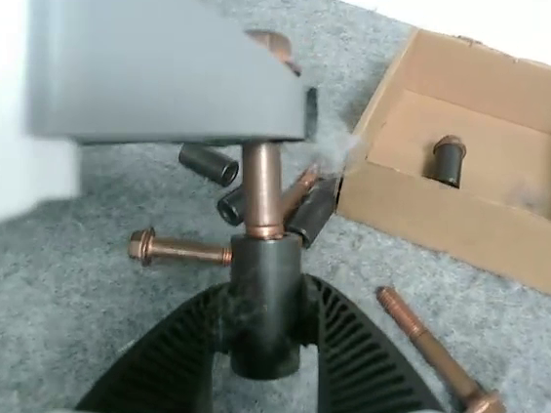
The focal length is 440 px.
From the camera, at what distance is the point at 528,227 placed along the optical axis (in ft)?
0.687

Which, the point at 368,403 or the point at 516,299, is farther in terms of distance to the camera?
the point at 516,299

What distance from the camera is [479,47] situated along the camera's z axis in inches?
12.15

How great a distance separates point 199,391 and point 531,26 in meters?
0.424

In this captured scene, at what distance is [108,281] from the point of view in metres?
0.226

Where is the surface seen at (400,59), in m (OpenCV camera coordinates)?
(0.083, -0.098, 0.289)

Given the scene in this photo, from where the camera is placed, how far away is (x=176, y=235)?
0.247 metres

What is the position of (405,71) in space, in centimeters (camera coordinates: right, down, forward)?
(10.0, -10.3, 33.4)

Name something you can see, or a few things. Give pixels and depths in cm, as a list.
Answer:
- seemingly slick black cylindrical sleeve (262, 302): 10.3 cm

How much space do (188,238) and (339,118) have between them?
14.9 cm

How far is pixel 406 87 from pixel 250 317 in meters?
0.296

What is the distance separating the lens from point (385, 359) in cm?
9.1

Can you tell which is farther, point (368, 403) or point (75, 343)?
point (75, 343)

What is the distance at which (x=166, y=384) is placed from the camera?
84mm

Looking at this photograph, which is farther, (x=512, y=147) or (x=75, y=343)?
(x=512, y=147)

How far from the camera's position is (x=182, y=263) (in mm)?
235

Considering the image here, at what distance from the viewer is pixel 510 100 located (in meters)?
0.322

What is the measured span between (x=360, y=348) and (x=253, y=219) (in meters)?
0.037
